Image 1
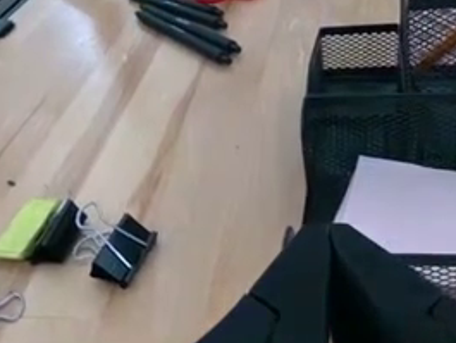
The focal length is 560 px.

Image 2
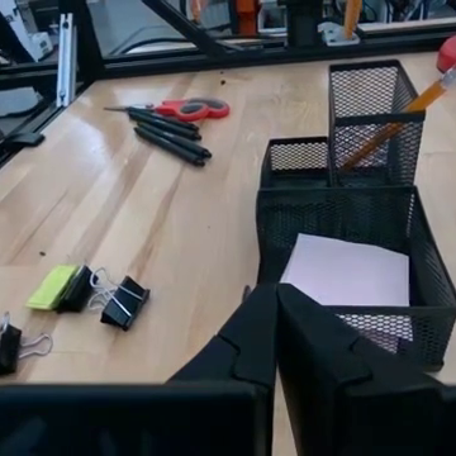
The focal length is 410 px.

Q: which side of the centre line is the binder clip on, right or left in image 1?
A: Left.
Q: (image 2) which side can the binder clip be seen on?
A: Left.
